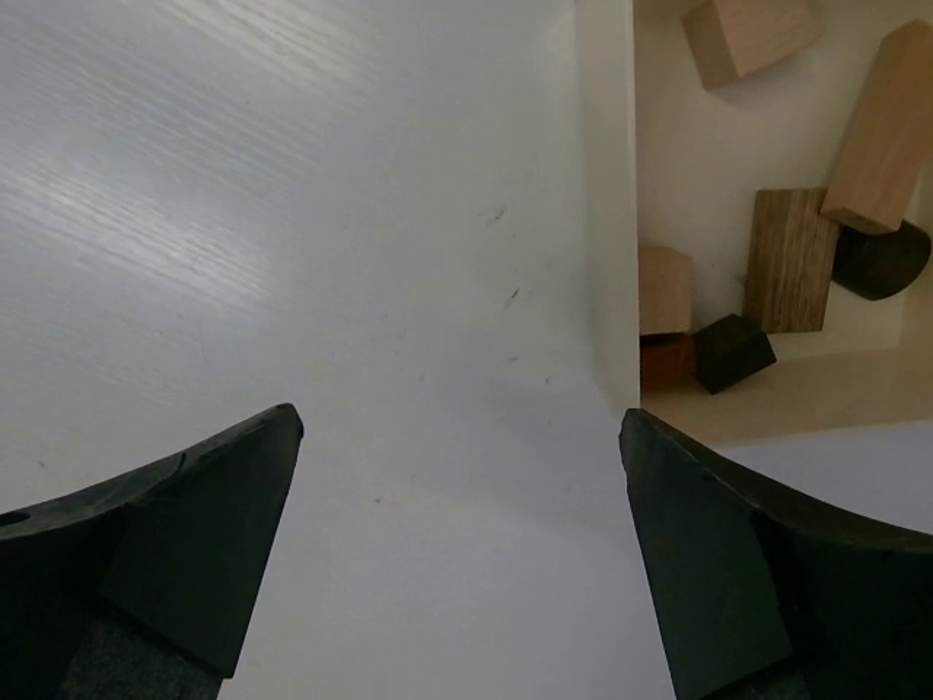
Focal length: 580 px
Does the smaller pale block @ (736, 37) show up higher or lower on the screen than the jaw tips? Higher.
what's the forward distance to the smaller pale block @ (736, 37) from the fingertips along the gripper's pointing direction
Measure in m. 0.129 m.
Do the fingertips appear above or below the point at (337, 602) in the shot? Above.
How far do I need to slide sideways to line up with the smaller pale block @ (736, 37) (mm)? 95 mm to the right.
